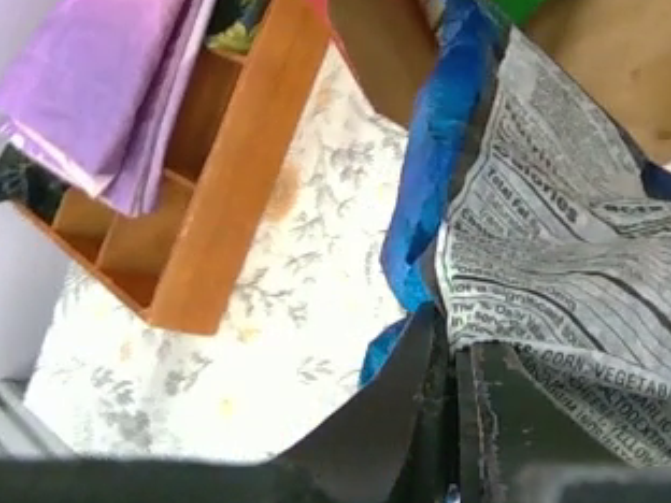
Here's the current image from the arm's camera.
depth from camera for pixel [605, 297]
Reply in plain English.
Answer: Its depth is about 14.1 cm.
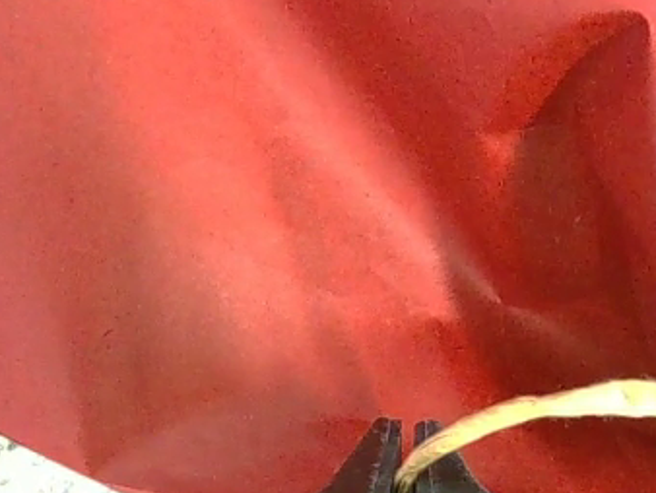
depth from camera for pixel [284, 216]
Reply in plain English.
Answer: Its depth is about 16.5 cm.
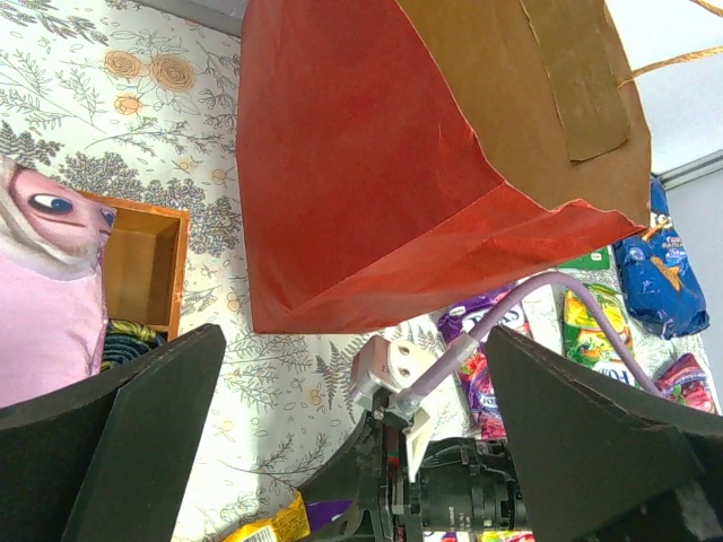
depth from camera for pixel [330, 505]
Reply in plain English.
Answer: Its depth is about 34.4 cm.
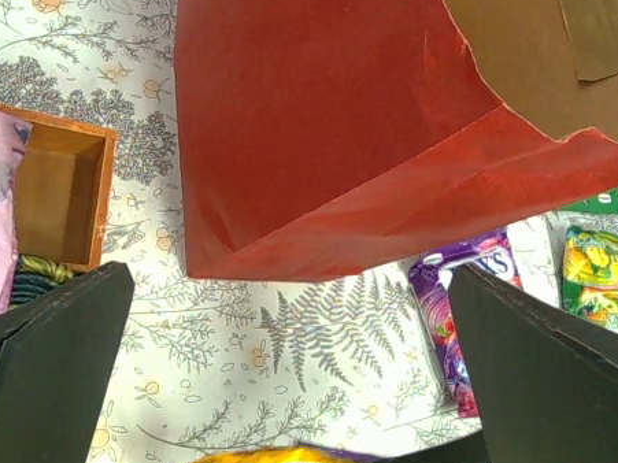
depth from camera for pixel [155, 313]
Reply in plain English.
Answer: Its depth is about 36.1 cm.
